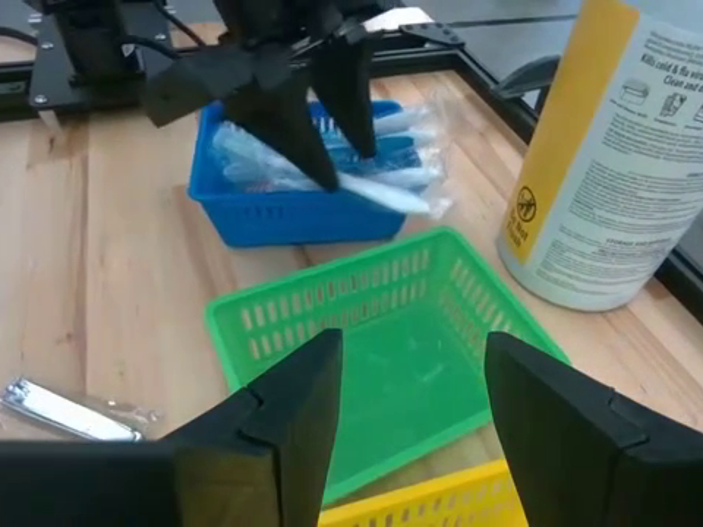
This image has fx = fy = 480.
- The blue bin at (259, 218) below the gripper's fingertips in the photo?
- no
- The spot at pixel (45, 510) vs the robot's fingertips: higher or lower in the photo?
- lower
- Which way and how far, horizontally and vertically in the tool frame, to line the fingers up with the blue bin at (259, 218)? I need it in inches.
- 3.5 in left, 1.0 in down
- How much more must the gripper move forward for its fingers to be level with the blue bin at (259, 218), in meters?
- roughly 0.209 m
